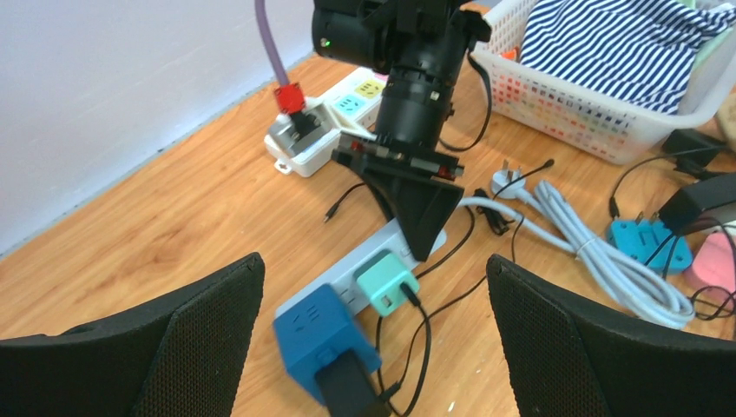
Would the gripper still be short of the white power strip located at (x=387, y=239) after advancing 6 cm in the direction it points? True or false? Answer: True.
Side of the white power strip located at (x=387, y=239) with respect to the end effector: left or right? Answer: right
